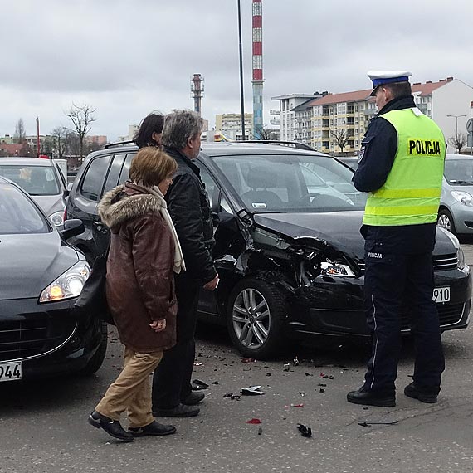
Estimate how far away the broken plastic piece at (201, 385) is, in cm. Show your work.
Edges: (191, 386), (208, 385)
Actual size ≈ 11.8 cm
Apparent size = √((208 - 191)² + (386 - 385)²) = 17 px
Focal length ≈ 830 px
Depth = focal length · actual size / apparent size = 830 · 11.8 / 17 = 576.1 cm
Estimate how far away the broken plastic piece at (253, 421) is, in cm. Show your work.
Edges: (246, 421), (261, 422)
Actual size ≈ 8.9 cm
Apparent size = √((261 - 246)² + (422 - 421)²) = 15 px
Depth = focal length · actual size / apparent size = 830 · 8.9 / 15 = 492.5 cm
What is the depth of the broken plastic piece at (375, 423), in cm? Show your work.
Edges: (358, 424), (398, 423)
Actual size ≈ 23.3 cm
Apparent size = √((398 - 358)² + (424 - 423)²) = 40 px
Depth = focal length · actual size / apparent size = 830 · 23.3 / 40 = 483.5 cm
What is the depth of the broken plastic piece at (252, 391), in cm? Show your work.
Edges: (240, 392), (263, 391)
Actual size ≈ 15.6 cm
Apparent size = √((263 - 240)² + (392 - 391)²) = 23 px
Depth = focal length · actual size / apparent size = 830 · 15.6 / 23 = 563.0 cm
